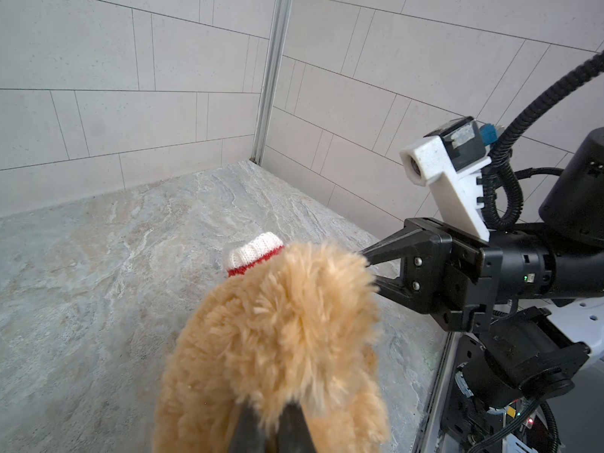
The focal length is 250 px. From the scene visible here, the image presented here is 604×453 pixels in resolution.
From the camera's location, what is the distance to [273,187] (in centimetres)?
77.2

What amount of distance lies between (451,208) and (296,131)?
68.5 cm

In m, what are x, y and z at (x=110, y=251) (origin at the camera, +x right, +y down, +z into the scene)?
(-0.346, 0.043, 0.415)

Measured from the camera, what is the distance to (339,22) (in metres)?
0.683

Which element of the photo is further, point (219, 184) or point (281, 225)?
point (219, 184)

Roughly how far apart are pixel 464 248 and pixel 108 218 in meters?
0.584

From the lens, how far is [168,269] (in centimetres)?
42.6

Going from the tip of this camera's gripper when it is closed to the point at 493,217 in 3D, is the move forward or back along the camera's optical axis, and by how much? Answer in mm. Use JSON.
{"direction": "forward", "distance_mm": 135}

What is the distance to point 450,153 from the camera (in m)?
0.203

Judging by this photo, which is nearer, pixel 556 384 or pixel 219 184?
pixel 556 384

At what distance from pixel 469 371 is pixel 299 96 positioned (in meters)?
0.740

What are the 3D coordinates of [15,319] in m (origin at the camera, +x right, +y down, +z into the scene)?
(-0.384, 0.116, 0.286)

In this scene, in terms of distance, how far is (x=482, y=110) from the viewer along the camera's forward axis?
0.593 m

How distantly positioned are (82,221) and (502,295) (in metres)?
0.640

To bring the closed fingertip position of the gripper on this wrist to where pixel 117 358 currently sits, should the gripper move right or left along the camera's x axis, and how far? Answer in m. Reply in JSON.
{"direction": "left", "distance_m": 0.228}

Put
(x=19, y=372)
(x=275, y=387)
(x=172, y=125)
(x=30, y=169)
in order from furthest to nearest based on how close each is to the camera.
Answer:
(x=172, y=125) → (x=30, y=169) → (x=19, y=372) → (x=275, y=387)

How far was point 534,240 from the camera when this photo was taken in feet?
0.743

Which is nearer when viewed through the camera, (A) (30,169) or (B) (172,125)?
(A) (30,169)

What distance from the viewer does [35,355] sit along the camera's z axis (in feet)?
0.869

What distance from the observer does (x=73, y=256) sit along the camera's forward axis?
38.6 centimetres

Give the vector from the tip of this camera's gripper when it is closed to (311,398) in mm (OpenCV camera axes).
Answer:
(16, -6, -13)

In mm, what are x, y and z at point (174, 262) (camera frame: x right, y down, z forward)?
(-239, 62, 442)

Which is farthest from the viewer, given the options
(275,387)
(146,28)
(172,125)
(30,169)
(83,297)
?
(172,125)

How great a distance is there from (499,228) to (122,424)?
414 millimetres

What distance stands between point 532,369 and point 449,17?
60.8 cm

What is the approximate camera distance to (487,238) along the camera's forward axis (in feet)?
0.698

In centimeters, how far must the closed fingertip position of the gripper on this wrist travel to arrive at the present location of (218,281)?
37.8
